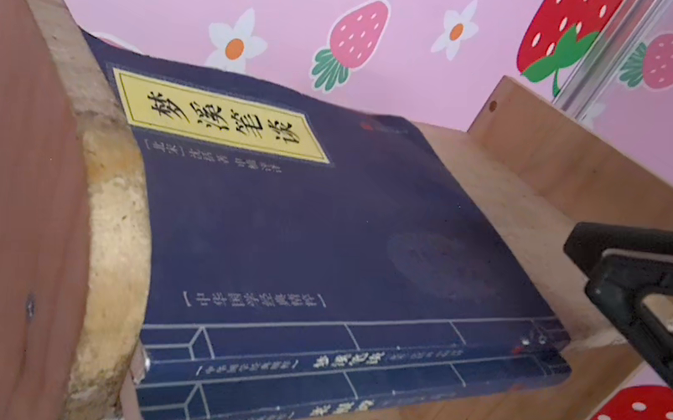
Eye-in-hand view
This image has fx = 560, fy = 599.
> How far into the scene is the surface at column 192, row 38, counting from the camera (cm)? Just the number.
46
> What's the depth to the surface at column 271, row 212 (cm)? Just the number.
19
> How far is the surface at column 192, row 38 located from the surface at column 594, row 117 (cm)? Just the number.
62
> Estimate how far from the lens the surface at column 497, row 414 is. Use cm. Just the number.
47
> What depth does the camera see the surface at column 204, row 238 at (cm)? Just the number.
16
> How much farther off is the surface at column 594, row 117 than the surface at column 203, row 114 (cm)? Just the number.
65
